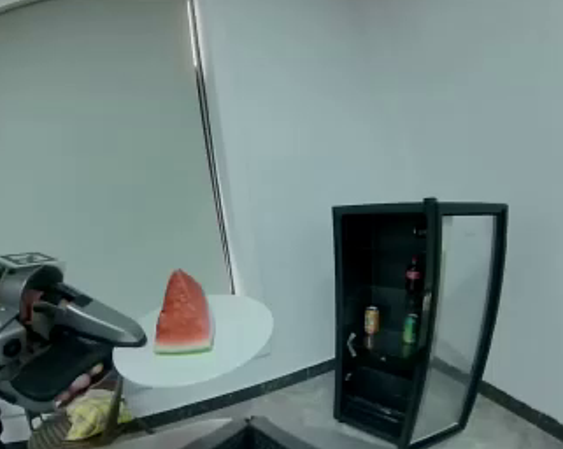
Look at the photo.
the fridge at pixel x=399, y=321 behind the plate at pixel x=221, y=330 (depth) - 87.9 centimeters
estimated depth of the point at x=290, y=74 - 132.3 centimeters
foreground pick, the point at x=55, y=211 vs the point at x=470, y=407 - The point at x=470, y=407
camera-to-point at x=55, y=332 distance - 17.8 centimeters
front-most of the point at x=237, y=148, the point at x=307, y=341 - The point at x=237, y=148
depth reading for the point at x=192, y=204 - 127.8 centimeters
